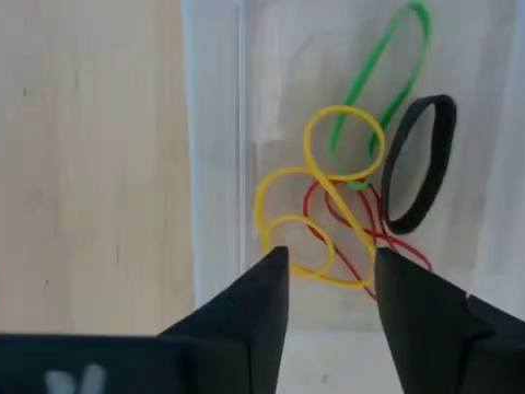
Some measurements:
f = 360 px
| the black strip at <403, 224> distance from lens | 15.1 centimetres. |
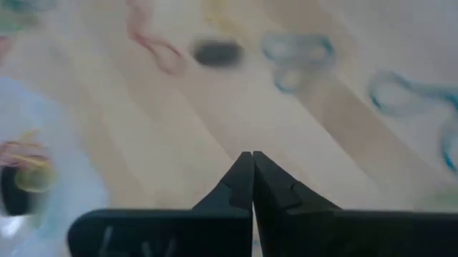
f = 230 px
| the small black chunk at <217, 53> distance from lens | 27.3 centimetres. |
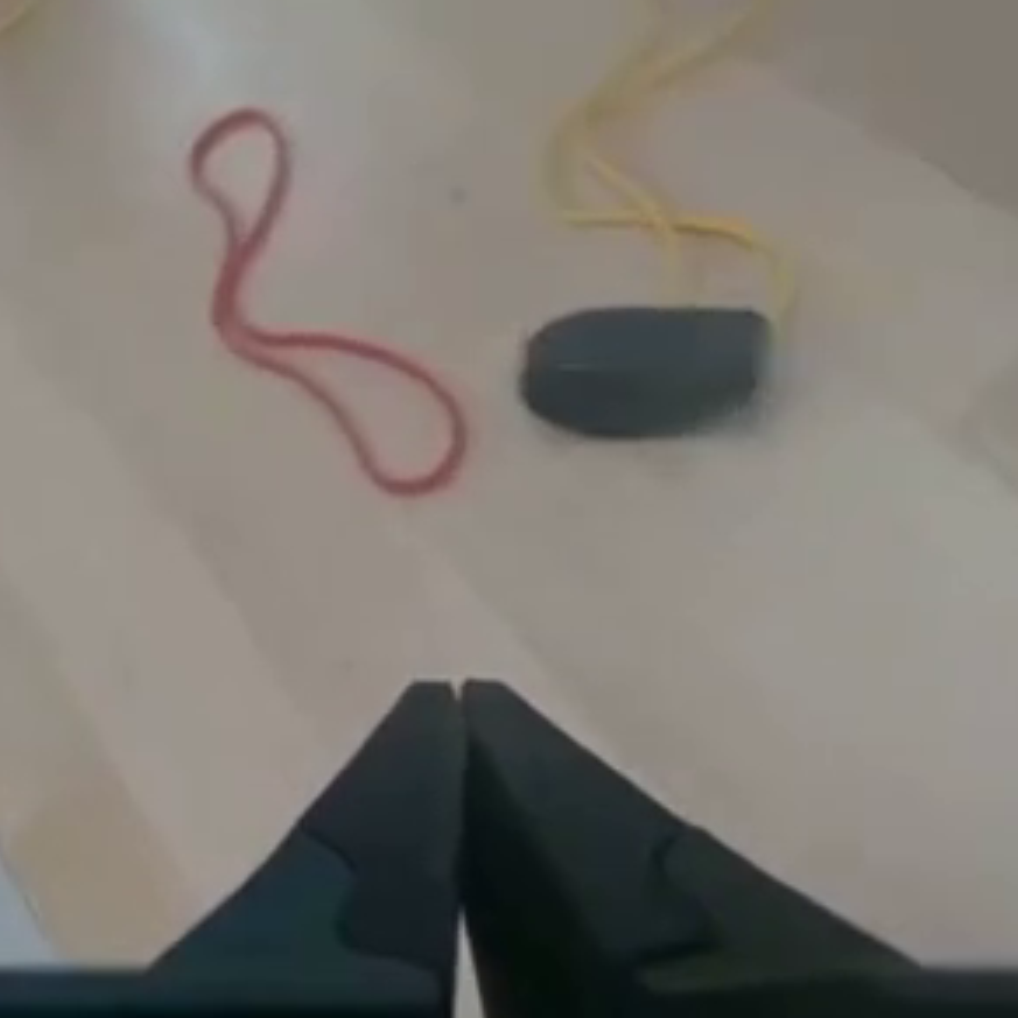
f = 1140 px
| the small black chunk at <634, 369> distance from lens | 24.5 centimetres. |
